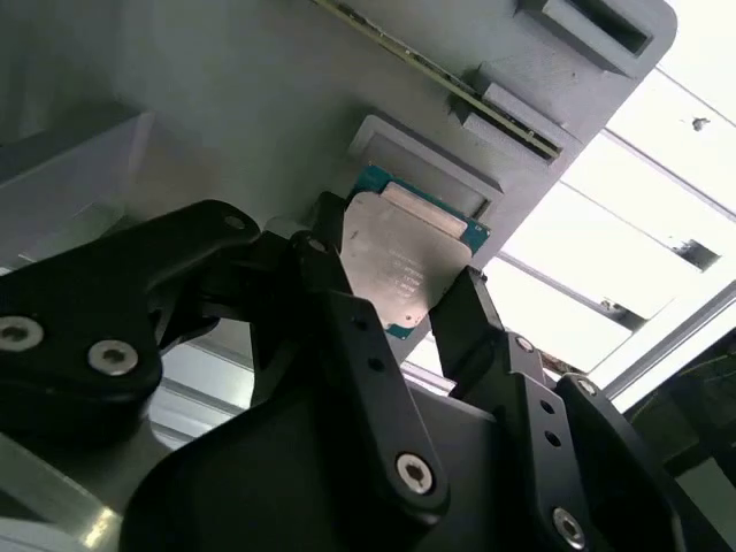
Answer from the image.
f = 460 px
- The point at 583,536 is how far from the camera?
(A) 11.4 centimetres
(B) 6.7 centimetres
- (B) 6.7 centimetres
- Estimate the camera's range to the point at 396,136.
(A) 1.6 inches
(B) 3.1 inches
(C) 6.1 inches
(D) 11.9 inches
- (C) 6.1 inches
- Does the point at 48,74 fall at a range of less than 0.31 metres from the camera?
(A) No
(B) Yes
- (B) Yes
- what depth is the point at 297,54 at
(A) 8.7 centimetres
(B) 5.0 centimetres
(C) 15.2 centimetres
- (C) 15.2 centimetres
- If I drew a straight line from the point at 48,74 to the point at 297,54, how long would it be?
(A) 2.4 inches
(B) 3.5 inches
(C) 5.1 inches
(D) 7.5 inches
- (B) 3.5 inches
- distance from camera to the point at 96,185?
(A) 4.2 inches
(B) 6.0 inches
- (B) 6.0 inches
